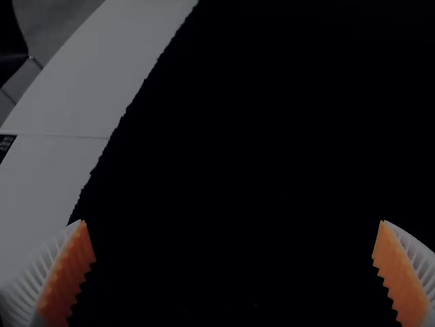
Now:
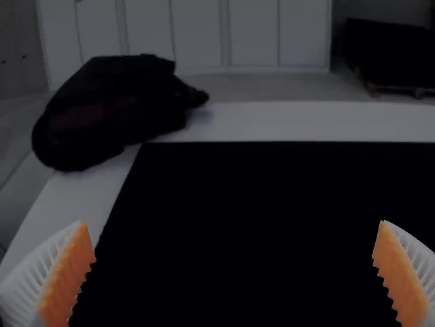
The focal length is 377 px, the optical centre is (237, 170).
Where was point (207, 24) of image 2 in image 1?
out of view
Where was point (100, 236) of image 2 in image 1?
[192, 9]
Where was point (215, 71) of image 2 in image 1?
out of view
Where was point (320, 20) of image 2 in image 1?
out of view
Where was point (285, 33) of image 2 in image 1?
out of view
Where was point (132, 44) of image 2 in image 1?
out of view
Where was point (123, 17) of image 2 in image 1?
out of view
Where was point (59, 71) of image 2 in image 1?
out of view
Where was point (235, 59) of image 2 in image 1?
out of view
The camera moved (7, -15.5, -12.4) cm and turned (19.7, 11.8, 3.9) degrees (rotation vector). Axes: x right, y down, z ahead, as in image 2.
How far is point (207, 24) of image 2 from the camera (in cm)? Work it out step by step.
Match in image 1: out of view, so can't triangulate
Depth ~ 324.0 cm
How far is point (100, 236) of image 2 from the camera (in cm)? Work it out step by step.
Match in image 1: (192, 9)
Lens distortion: too large to triangulate
Depth ~ 59.9 cm
